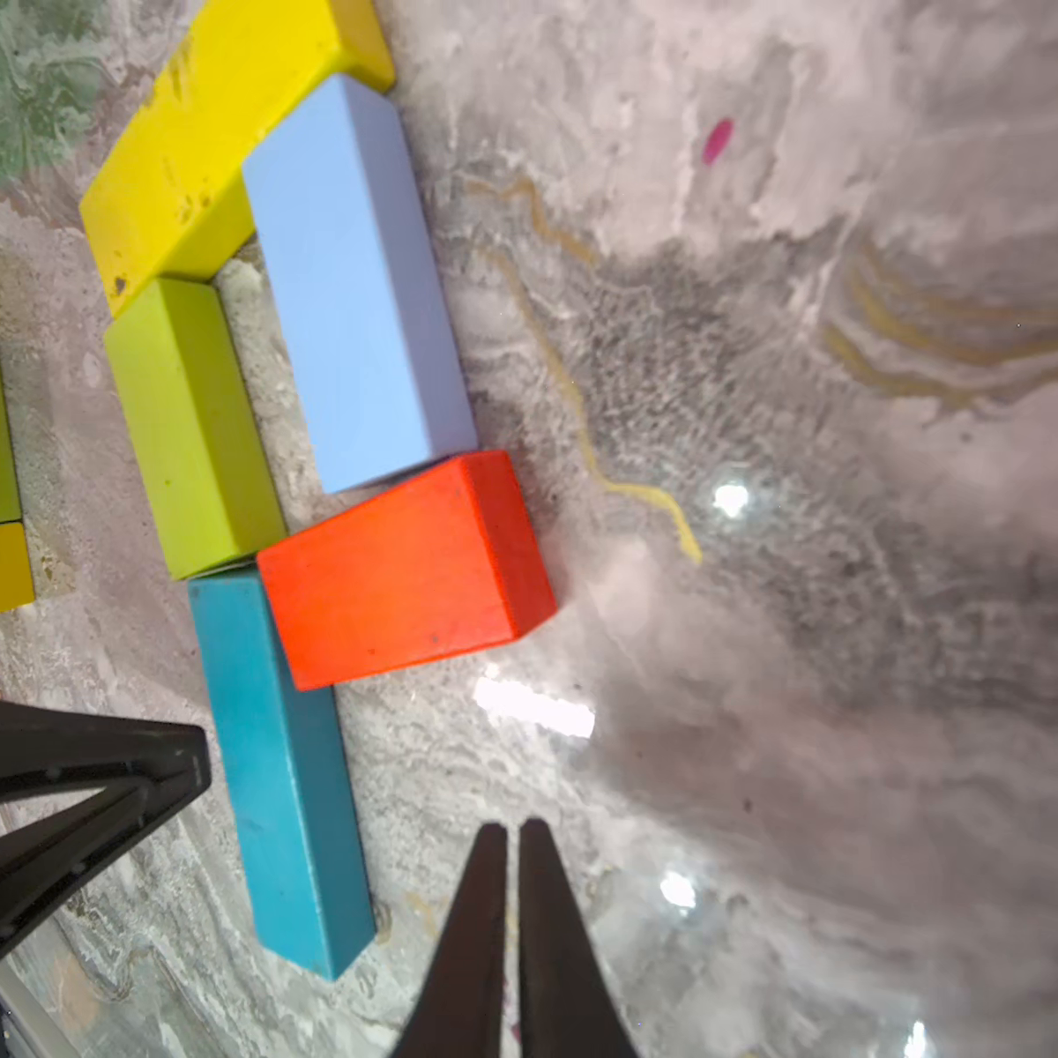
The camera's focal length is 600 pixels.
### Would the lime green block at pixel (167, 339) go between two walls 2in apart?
Yes.

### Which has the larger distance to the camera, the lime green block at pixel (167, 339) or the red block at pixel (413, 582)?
The lime green block.

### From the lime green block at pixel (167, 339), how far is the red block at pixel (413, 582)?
~82mm

